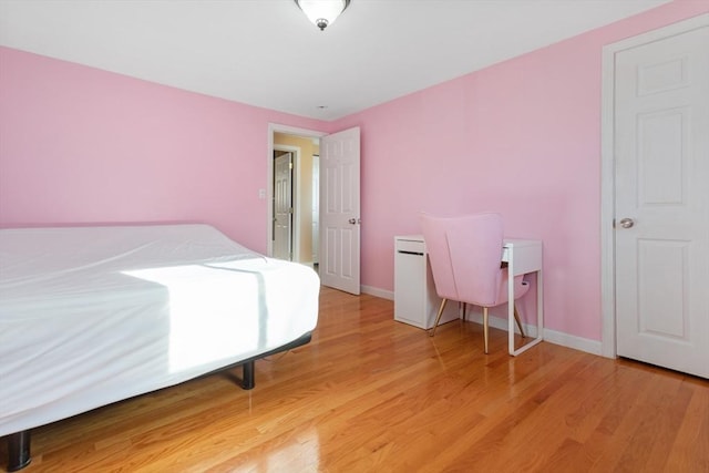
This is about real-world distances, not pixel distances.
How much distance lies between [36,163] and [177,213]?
1.08 meters

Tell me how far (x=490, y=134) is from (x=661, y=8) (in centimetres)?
120

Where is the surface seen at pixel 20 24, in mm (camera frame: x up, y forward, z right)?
(1419, 2230, -2239)

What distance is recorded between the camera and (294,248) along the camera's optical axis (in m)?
5.80

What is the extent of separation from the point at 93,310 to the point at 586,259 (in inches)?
111

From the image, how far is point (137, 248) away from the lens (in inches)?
99.6

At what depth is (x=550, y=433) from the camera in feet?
4.69

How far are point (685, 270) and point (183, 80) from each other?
4089 mm

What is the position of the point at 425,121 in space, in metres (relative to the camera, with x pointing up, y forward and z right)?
(1.16, 3.35, 0.72)

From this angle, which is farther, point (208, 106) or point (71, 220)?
point (208, 106)

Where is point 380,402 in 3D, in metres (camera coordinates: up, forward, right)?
(-0.84, 1.68, 0.13)

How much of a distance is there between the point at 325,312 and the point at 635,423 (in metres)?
2.34

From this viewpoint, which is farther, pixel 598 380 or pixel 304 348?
pixel 304 348

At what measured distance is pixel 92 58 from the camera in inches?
106

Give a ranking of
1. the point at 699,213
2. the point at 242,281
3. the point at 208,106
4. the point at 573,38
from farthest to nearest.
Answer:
the point at 208,106
the point at 573,38
the point at 699,213
the point at 242,281

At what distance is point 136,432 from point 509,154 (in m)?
2.99

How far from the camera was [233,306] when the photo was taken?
1.54 m

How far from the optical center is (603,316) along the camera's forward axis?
2254mm

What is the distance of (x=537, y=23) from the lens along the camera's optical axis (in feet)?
7.28

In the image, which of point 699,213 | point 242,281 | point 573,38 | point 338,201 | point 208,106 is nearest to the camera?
point 242,281

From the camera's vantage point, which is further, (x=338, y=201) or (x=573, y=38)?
(x=338, y=201)

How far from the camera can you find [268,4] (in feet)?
6.67

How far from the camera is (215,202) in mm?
3570
